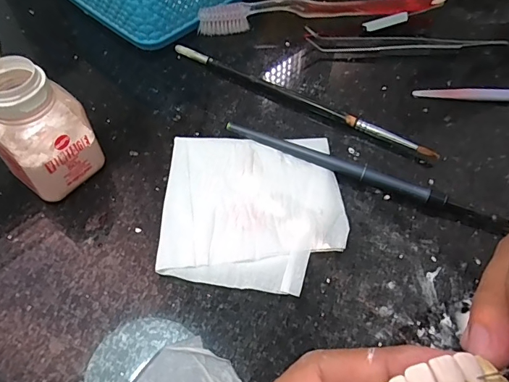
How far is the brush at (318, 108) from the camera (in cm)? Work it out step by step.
Opposite edges: (174, 50), (438, 158)
Physical size across the view ≈ 18.7 cm
Size in the image = sqrt((438 - 174)^2 + (158 - 50)^2) = 285 px
Focal length ≈ 410 px
Depth = focal length * physical size / size in the image = 410 * 18.7 / 285 = 26.9 cm
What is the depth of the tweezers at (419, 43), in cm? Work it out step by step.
Opposite edges: (305, 32), (507, 45)
Physical size across the view ≈ 14.7 cm
Size in the image = sqrt((507 - 305)^2 + (45 - 32)^2) = 202 px
Depth = focal length * physical size / size in the image = 410 * 14.7 / 202 = 29.8 cm
